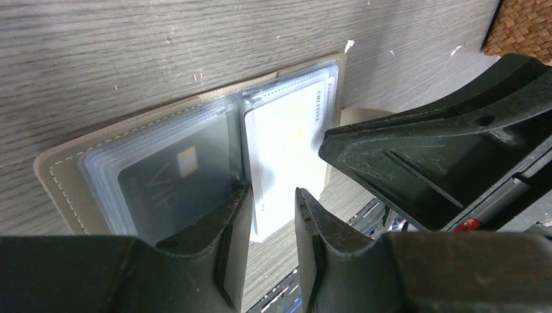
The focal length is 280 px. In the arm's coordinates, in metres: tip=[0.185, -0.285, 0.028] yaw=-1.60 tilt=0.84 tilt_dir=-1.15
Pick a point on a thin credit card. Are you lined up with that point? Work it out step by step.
Thin credit card: at (177, 182)
Where the gripper would land if lowered vertically: (256, 183)
Offset right in the image ≈ -0.042 m
Offset up in the image ≈ 0.020 m
Image right, in the arm's axes = (cos(yaw), sin(yaw)) = (cos(-1.60), sin(-1.60)) = (-0.029, -1.000)
Image up, in the arm's axes = (-sin(yaw), cos(yaw)) = (1.000, -0.029)
Move = offset right · image right + offset up · image up = -0.042 · (-0.029, -1.000) + 0.020 · (1.000, -0.029) = (0.021, 0.041) m
Goal = tip + move = (0.185, -0.285) + (0.021, 0.041) = (0.206, -0.244) m
Length of the move = √(0.021² + 0.041²) = 0.046 m
Lined up (within 0.02 m)? 0.046 ≥ 0.02, so no
